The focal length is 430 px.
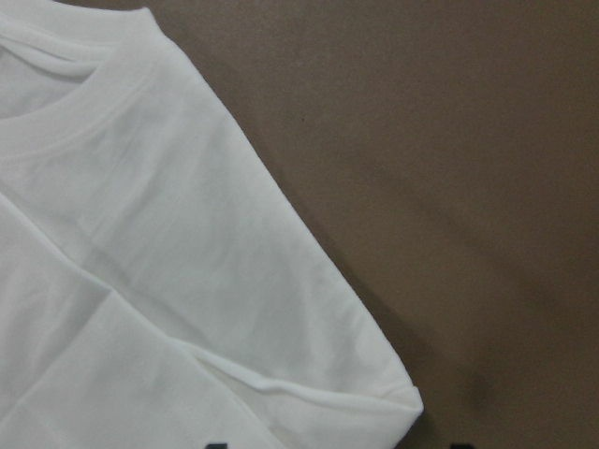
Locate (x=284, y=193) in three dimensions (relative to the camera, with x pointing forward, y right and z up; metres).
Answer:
(0.182, -0.007, 0.013)

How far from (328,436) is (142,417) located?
0.253ft

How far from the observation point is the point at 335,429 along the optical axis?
0.16m

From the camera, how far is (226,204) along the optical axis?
18.5 cm

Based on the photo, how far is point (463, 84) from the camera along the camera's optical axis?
175 mm

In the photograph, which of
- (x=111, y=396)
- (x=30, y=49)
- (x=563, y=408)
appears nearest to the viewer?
(x=563, y=408)

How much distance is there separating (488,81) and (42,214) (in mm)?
203

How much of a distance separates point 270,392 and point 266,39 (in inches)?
5.90

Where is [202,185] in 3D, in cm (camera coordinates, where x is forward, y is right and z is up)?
(18.8, -4.3, 1.6)

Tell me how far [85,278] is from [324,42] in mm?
147

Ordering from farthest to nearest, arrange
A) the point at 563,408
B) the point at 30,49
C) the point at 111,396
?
the point at 30,49 > the point at 111,396 > the point at 563,408

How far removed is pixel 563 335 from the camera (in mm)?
157

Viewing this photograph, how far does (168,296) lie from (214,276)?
2.2cm

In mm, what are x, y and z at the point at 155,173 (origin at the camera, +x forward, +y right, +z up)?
(193, -64, 22)

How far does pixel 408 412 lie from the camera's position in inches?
6.26

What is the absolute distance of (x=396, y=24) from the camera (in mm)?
183

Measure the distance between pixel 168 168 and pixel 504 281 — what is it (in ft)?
0.48

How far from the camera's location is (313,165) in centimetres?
18.2

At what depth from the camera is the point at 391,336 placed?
16.7cm

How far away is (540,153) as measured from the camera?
166 millimetres

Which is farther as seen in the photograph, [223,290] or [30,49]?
[30,49]

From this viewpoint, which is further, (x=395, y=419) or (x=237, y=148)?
(x=237, y=148)
